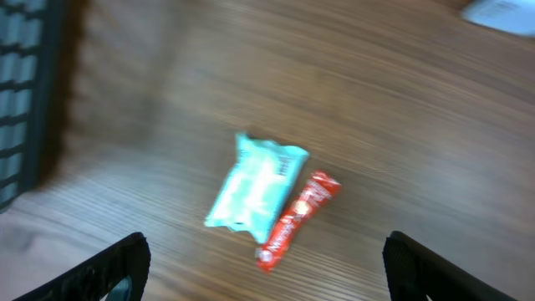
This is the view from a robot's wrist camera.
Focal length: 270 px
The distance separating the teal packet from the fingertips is 8.8 inches.
